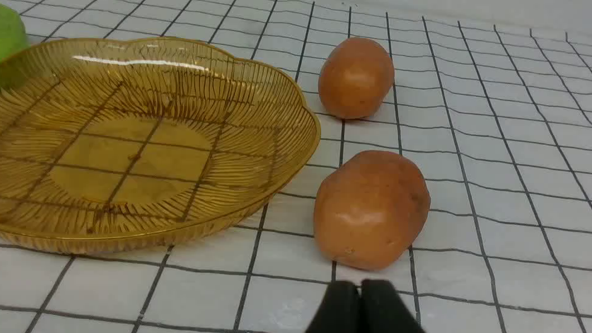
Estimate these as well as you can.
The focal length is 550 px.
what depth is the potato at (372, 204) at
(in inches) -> It's 11.7 inches away.
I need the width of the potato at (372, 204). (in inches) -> That'd be about 2.5 inches.
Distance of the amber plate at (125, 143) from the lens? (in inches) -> Estimated at 15.8 inches.
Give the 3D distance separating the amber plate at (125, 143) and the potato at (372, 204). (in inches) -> Estimated: 8.1 inches.
